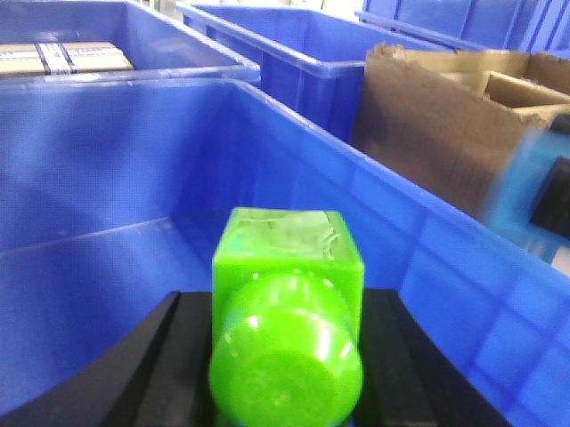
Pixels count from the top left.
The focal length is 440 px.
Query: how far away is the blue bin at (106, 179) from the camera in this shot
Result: 44.7 centimetres.
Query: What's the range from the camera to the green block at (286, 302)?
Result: 8.3 centimetres.
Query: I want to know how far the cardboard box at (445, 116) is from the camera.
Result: 47.3 centimetres.
